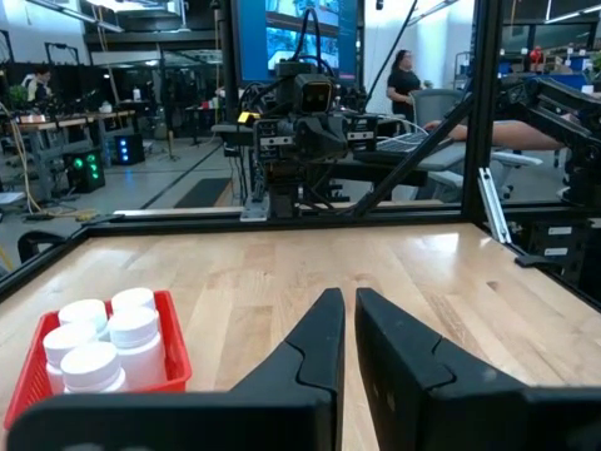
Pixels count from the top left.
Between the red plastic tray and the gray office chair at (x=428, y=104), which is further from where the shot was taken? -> gray office chair
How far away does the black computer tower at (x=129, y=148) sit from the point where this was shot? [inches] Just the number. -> 179.2
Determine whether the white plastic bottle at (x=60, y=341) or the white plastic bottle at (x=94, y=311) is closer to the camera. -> white plastic bottle at (x=60, y=341)
